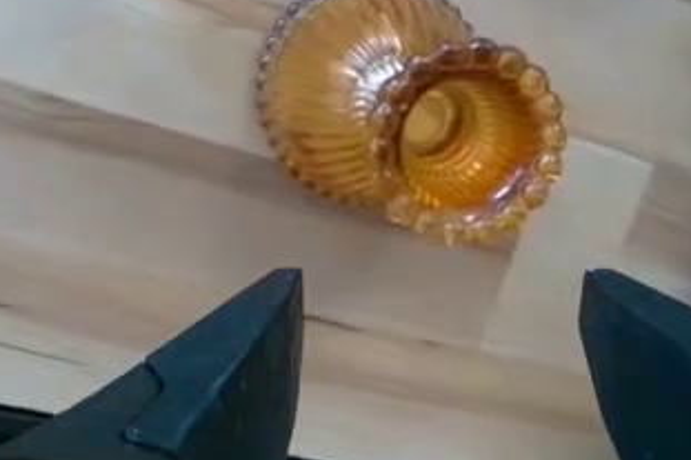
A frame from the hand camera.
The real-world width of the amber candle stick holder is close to 6.2 centimetres.
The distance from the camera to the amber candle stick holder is 13.4 centimetres.
